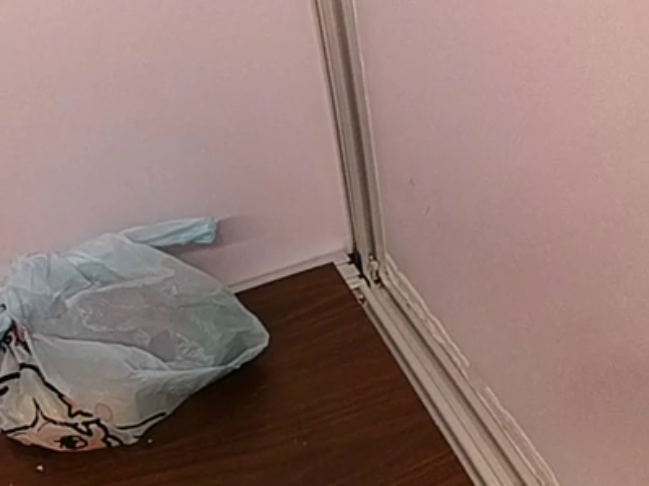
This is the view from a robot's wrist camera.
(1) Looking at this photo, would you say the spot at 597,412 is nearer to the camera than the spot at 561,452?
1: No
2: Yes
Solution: 2
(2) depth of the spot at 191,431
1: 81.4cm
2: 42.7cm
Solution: 2
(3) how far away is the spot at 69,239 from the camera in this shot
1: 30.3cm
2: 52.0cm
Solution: 2
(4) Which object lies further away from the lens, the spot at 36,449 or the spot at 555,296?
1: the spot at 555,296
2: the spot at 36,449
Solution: 2
